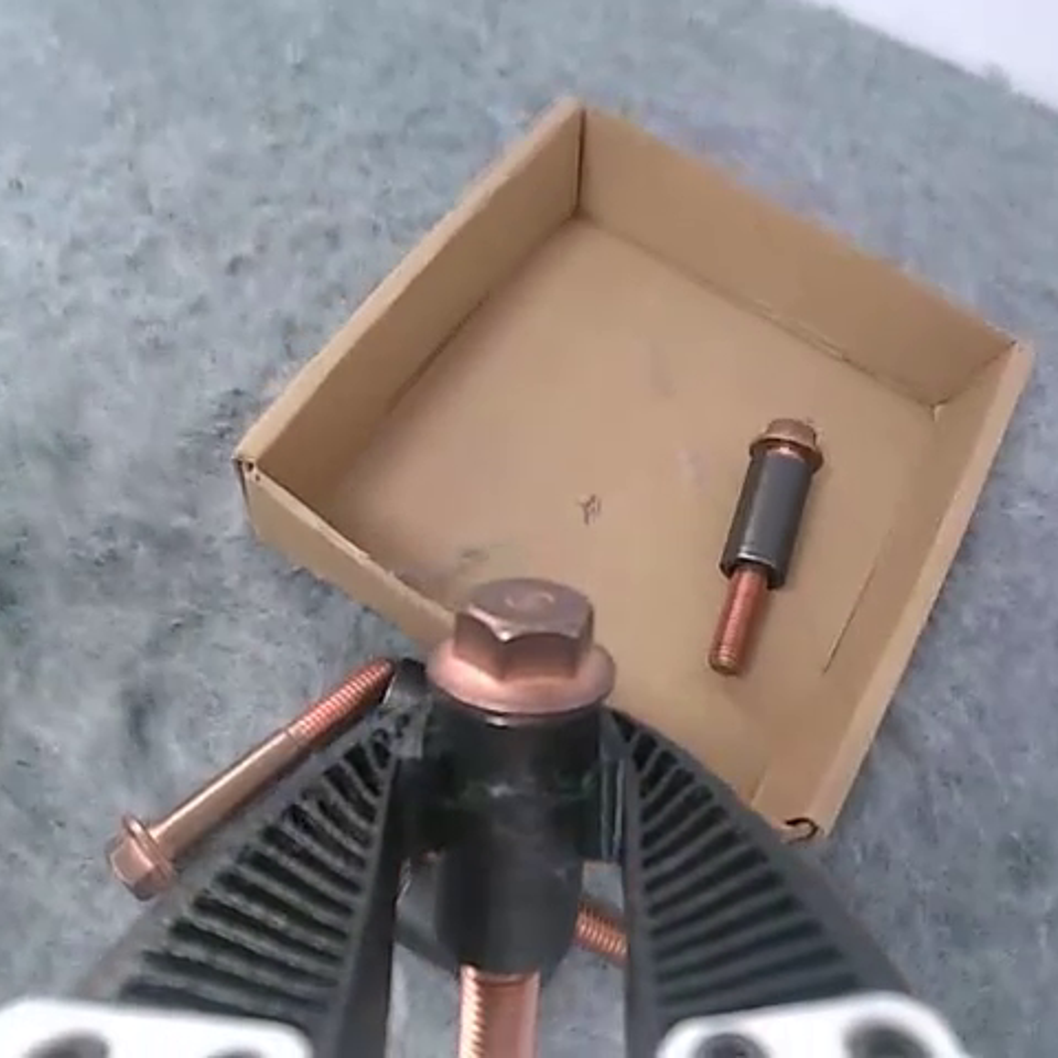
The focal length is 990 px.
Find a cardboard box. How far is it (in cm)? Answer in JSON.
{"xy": [543, 402], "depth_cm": 29.0}
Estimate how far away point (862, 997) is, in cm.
7.8
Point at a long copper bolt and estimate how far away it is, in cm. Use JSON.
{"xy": [499, 1019], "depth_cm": 12.4}
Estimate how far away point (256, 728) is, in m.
0.244
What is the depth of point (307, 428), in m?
0.242
